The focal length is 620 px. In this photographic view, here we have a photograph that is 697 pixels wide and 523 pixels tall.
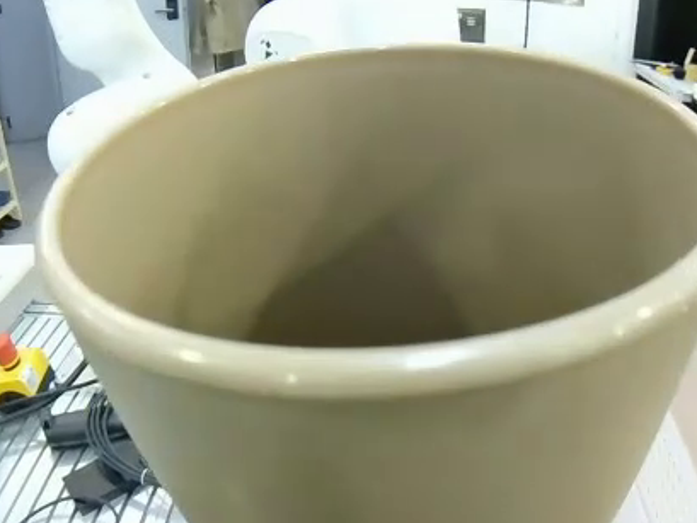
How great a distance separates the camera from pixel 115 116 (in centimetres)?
64.4

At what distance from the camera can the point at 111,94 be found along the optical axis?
2.186 ft

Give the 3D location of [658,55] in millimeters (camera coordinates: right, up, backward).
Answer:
(2029, 1428, -3635)

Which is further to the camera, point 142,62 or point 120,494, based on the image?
point 142,62

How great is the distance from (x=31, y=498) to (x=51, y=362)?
24.8cm

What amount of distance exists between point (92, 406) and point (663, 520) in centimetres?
64.9

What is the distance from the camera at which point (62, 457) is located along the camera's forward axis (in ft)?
2.278

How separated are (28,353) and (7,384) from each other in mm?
56

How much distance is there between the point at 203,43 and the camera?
3648 millimetres

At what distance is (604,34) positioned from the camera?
11.733 ft

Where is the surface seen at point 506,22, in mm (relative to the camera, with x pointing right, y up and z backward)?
(955, 1508, -3599)

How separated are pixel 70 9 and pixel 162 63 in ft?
0.470

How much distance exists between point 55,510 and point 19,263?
1.845 ft

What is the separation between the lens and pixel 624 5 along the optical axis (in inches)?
136.74

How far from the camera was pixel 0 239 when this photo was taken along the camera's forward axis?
9.643 ft

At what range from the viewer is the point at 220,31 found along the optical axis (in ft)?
11.879

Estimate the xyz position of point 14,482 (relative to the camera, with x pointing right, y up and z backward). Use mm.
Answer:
(-421, -261, -657)

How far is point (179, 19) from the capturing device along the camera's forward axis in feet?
11.442
